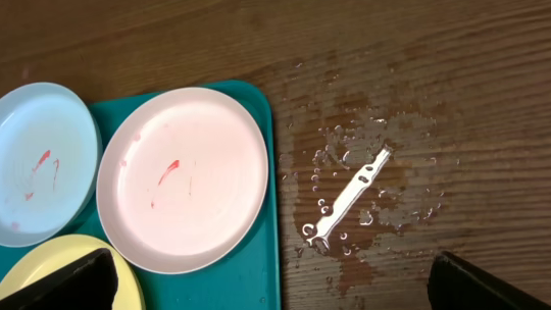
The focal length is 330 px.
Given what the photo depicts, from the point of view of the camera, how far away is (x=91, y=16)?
1.467ft

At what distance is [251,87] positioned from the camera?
339 millimetres

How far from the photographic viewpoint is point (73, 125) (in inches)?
14.90

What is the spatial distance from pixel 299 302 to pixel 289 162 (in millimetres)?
127

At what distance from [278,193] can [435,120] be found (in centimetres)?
16.1

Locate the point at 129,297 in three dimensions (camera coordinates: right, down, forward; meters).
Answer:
(-0.139, 0.135, 0.314)

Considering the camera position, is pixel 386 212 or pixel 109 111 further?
pixel 109 111

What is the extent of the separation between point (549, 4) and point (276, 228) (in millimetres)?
328

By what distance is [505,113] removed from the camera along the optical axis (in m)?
0.29

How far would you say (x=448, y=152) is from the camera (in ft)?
0.97

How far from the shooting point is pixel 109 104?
0.38 metres

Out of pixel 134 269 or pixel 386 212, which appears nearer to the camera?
pixel 386 212

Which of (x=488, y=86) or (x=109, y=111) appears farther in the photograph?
(x=109, y=111)

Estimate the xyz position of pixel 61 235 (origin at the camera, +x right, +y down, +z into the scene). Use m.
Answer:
(-0.236, 0.089, 0.362)

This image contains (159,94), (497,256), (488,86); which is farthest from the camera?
(159,94)

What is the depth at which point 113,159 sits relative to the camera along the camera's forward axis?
352 millimetres

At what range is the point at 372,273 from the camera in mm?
285

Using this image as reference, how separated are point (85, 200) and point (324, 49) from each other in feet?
0.98

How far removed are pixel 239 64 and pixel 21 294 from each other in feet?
1.08

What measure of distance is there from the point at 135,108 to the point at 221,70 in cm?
10.8

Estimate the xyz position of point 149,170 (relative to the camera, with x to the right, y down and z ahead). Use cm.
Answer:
(-13.5, 1.7, 35.3)

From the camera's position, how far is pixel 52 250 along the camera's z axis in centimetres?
34.4

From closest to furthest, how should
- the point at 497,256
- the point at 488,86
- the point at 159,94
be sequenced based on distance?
the point at 497,256 → the point at 488,86 → the point at 159,94
